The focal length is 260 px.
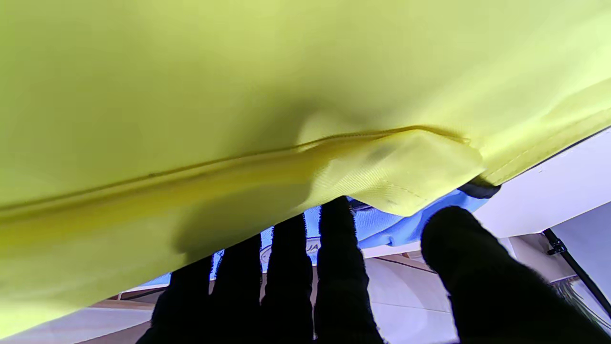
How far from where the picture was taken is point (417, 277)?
23.53 inches

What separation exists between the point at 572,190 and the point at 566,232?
488 millimetres

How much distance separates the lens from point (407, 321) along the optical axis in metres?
0.52

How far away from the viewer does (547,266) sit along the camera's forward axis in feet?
2.23

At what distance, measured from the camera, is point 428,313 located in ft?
1.80

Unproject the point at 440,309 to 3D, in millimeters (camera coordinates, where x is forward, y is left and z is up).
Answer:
(567, -321, -304)

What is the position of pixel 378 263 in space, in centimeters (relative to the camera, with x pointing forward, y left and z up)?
(57.4, -18.6, -20.5)

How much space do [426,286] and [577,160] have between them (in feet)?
1.32

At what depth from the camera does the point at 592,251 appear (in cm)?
68.1

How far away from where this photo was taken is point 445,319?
55.6 centimetres

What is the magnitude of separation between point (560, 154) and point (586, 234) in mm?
701

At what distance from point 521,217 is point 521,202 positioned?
110 millimetres

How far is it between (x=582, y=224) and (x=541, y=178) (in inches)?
25.27

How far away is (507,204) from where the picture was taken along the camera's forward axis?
378 millimetres

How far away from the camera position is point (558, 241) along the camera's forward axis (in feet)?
2.27

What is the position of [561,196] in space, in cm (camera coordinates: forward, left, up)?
(40.8, -42.5, -4.0)

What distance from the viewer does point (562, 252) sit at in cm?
68.9

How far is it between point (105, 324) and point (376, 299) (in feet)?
1.52

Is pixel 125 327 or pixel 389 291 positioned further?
pixel 389 291
